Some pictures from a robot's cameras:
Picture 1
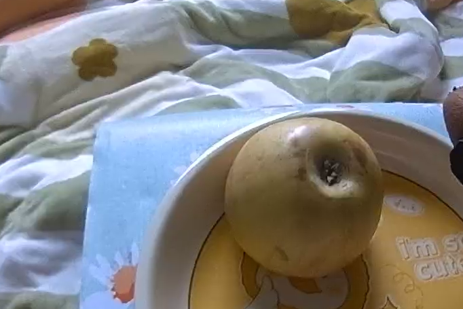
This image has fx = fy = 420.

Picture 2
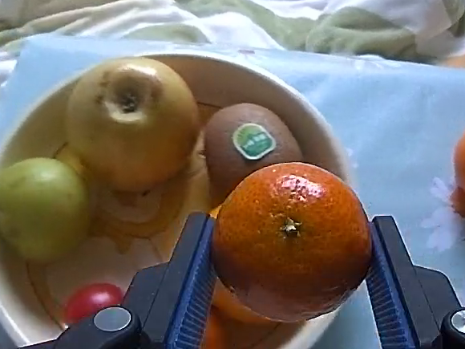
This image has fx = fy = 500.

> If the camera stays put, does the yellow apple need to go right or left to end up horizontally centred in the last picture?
right
